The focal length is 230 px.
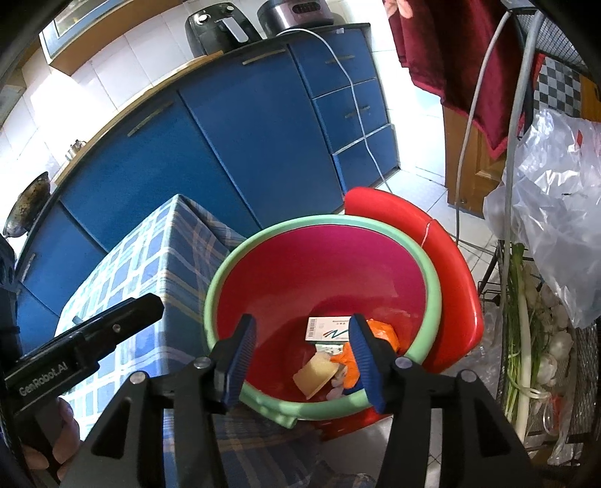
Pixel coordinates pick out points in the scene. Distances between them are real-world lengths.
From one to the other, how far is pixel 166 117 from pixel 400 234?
632 mm

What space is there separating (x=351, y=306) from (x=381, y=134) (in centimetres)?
86.2

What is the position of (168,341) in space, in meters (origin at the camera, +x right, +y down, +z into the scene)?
(-0.122, 0.075, 0.176)

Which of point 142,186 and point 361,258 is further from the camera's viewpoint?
point 142,186

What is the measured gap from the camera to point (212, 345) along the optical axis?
0.206 meters

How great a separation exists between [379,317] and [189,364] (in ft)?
1.127

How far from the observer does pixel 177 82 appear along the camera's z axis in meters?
0.409

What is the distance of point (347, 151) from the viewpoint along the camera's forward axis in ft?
2.769

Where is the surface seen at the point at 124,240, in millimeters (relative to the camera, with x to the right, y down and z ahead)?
(-377, -43, 385)

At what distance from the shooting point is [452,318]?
185 millimetres

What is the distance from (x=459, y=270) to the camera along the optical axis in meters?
0.182

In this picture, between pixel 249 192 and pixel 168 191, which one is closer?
pixel 168 191

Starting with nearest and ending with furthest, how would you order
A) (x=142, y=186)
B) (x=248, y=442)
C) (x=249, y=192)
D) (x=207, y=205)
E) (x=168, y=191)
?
(x=248, y=442) < (x=142, y=186) < (x=168, y=191) < (x=207, y=205) < (x=249, y=192)

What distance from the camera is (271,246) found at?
1.027 ft

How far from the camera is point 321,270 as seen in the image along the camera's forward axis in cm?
35.7

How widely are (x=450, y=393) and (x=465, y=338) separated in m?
0.144

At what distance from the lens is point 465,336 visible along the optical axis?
16.3cm

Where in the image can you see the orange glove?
(383, 332)

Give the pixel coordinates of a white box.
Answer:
(326,330)
